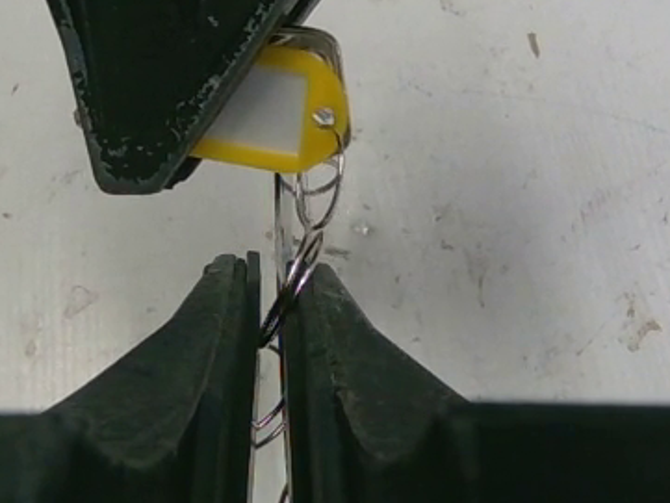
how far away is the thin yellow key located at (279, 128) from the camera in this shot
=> The thin yellow key located at (279, 128) sits about 14.0 centimeters away.
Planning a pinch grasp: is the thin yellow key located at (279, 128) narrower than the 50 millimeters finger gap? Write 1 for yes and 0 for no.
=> 1
